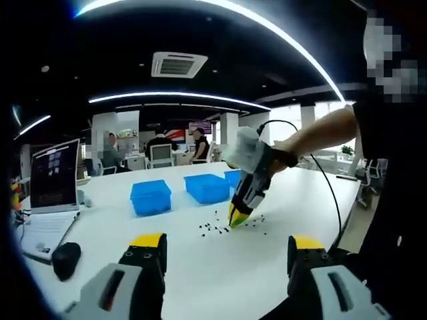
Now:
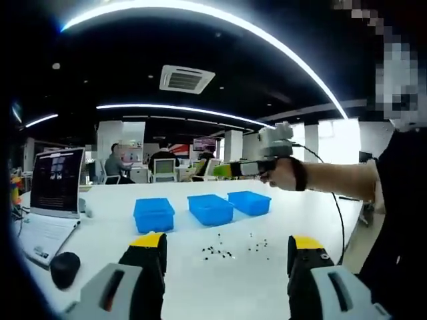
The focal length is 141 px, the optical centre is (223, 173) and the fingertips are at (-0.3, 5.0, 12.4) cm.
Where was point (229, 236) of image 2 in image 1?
[226, 212]
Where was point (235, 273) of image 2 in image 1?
[232, 250]
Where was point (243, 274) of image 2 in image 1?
[241, 250]
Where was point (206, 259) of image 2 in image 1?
[203, 235]
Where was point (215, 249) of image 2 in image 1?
[212, 226]
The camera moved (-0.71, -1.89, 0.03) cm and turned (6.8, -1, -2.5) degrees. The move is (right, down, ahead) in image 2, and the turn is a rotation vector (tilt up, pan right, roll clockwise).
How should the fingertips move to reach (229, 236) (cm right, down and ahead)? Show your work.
Same point in image 1: (226, 212)
Lens distortion: small
With the camera's turn undone = (226, 212) rotated by (-6.8, 1, 2.5) degrees = (226, 231)
Disparity in y = 231 - 236 = -5 px, too small to triangulate
Estimated depth ≈ 34.6 cm
Right of the camera ≈ 1.7 cm
Down from the camera ≈ 16.6 cm
From the fingertips = (right, down, depth) - fingertips = (1.7, 16.6, 34.6) - (-0.3, 5.0, 12.4) = (2.0, 11.6, 22.2) cm
Would closing now pinch that exact spot? no
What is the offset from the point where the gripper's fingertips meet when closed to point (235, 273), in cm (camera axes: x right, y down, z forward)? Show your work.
Same point in image 1: (232, 250)
Lens distortion: too large to triangulate
Estimated depth ≈ 20.5 cm
Right of the camera ≈ 2.1 cm
Down from the camera ≈ 18.0 cm
From the fingertips = (right, down, depth) - fingertips = (2.1, 18.0, 20.5) - (-0.3, 5.0, 12.4) = (2.4, 13.0, 8.1) cm
Would closing now pinch that exact spot? no
